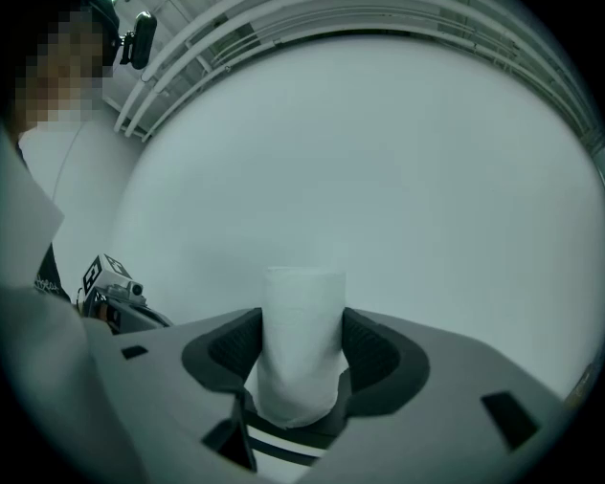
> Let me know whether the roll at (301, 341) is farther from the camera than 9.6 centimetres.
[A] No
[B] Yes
A
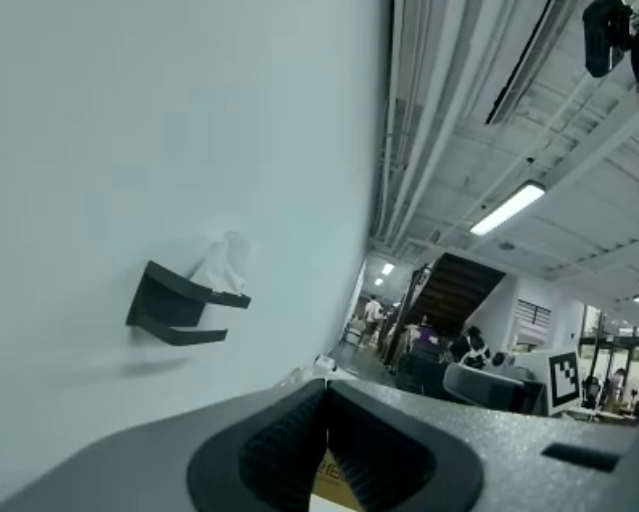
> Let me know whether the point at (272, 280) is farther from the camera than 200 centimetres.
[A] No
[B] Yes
A
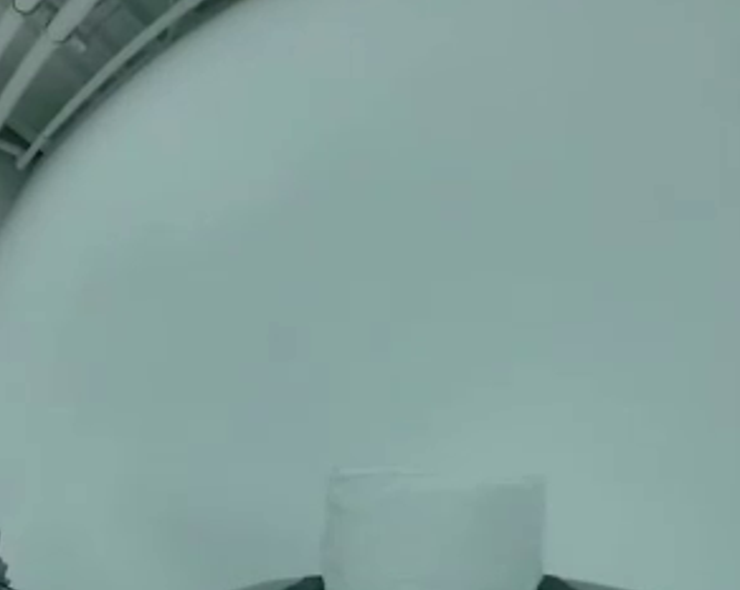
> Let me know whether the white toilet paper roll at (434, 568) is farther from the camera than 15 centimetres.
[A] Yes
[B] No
B
